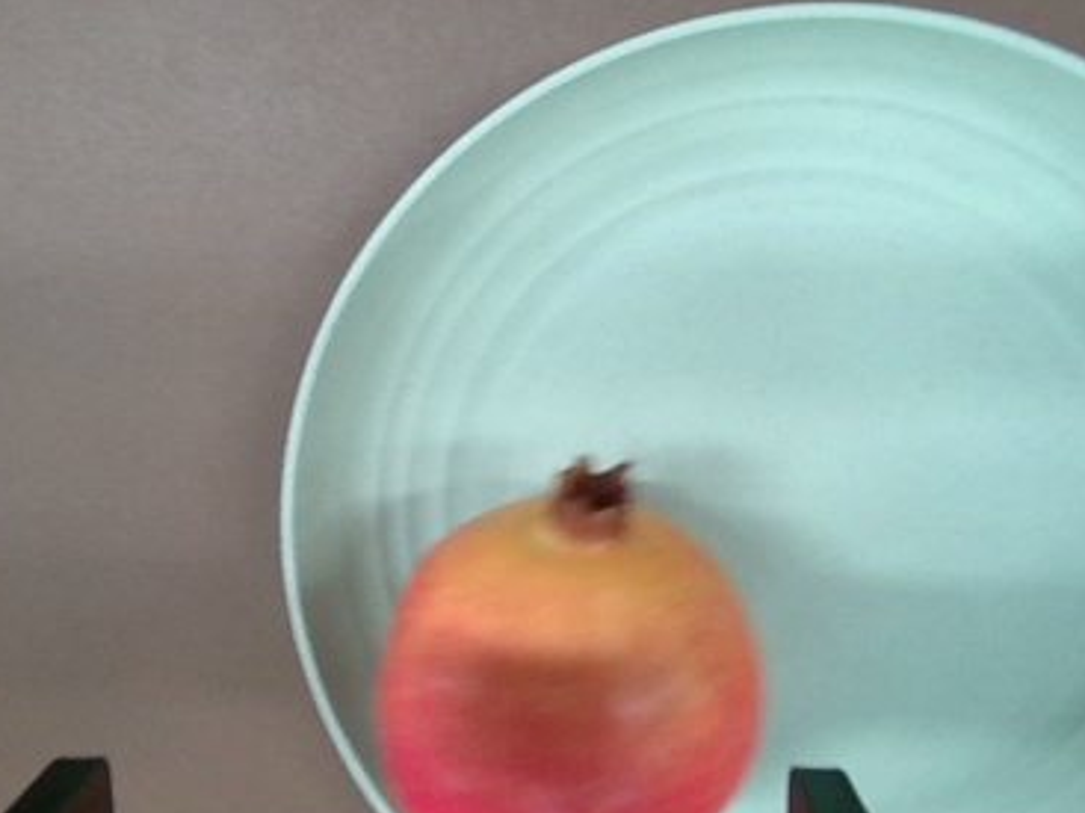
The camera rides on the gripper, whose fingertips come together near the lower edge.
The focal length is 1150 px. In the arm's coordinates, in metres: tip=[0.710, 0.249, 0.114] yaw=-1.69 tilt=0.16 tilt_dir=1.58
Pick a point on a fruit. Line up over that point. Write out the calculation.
Fruit: pixel (572, 681)
Going straight down, the gripper lands at: (516, 662)
Gap right in the image ≈ 0.011 m
Gap up in the image ≈ -0.004 m
Image right, in the arm's axes = (cos(yaw), sin(yaw)) = (cos(-1.69), sin(-1.69)) = (-0.119, -0.993)
Image up, in the arm's axes = (-sin(yaw), cos(yaw)) = (0.993, -0.119)
Move = gap right * image right + gap up * image up = 0.011 * (-0.119, -0.993) + (-0.004) * (0.993, -0.119) = (-0.005, -0.010) m
Target = tip + move = (0.710, 0.249) + (-0.005, -0.010) = (0.705, 0.239) m
Distance to move = sqrt((-0.005)^2 + (-0.010)^2) = 0.011 m
Lined up before the move (within 0.02 m)? 0.011 < 0.02, so yes
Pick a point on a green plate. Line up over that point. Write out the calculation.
Green plate: pixel (920, 311)
Going straight down, the gripper lands at: (516, 662)
Gap right in the image ≈ 0.082 m
Gap up in the image ≈ 0.059 m
Image right, in the arm's axes = (cos(yaw), sin(yaw)) = (cos(-1.69), sin(-1.69)) = (-0.119, -0.993)
Image up, in the arm's axes = (-sin(yaw), cos(yaw)) = (0.993, -0.119)
Move = gap right * image right + gap up * image up = 0.082 * (-0.119, -0.993) + 0.059 * (0.993, -0.119) = (0.049, -0.088) m
Target = tip + move = (0.710, 0.249) + (0.049, -0.088) = (0.759, 0.161) m
Distance to move = sqrt(0.049^2 + (-0.088)^2) = 0.101 m
Lined up before the move (within 0.02 m)? 0.101 >= 0.02, so no
